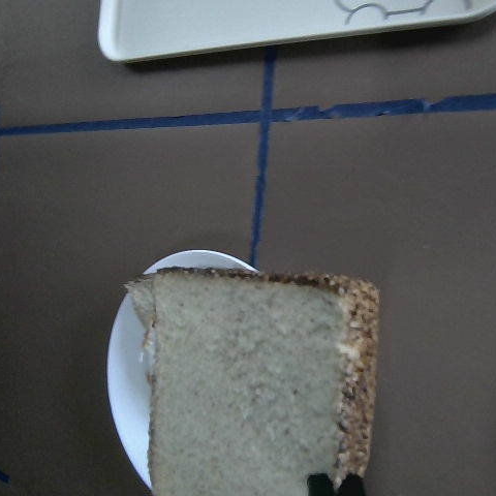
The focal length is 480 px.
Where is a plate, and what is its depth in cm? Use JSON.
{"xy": [128, 384], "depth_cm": 41.6}
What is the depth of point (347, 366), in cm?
13.9
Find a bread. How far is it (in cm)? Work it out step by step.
Location: (264, 400)
Edges: (153, 382), (374, 382)
Span in pixels = 374 - 153 = 221 px
Physical span ≈ 7.3 cm
Distance = focal length · physical span / span in pixels = 480 · 7.3 / 221 = 15.9 cm
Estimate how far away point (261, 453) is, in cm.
14.7
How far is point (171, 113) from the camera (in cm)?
43.7
